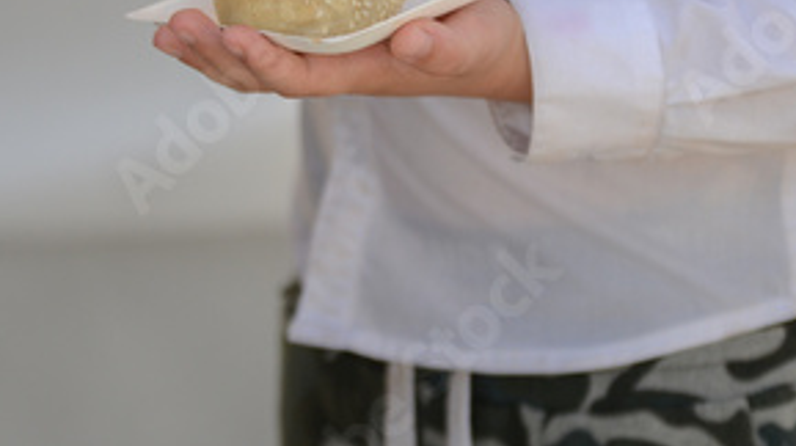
<question>Estimate depth: the burger bottom bun near (x=309, y=6).
a) 75 centimetres
b) 53 centimetres
c) 106 centimetres</question>
<answer>c) 106 centimetres</answer>
<question>Distance of the shirt cuff near (x=588, y=72) from the lens?
a) 24 centimetres
b) 95 centimetres
c) 48 centimetres</question>
<answer>b) 95 centimetres</answer>
<question>So how far away from us is the point at (x=386, y=227) in this picture?
a) 16 centimetres
b) 57 centimetres
c) 106 centimetres
d) 30 centimetres</question>
<answer>c) 106 centimetres</answer>
